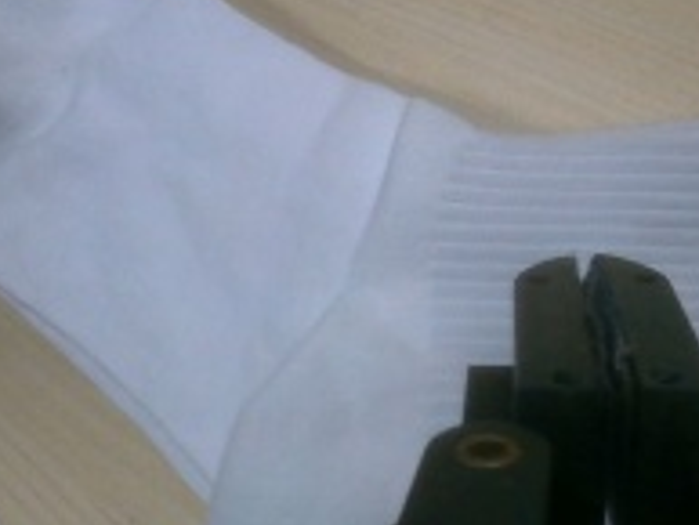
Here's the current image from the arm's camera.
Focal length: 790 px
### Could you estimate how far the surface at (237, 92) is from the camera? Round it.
19 centimetres

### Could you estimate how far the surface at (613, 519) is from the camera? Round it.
7 centimetres

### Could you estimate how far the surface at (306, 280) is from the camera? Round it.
17 centimetres

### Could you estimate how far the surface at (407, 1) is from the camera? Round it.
18 centimetres

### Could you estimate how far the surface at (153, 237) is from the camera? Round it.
19 centimetres

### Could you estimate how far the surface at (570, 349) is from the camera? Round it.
7 centimetres

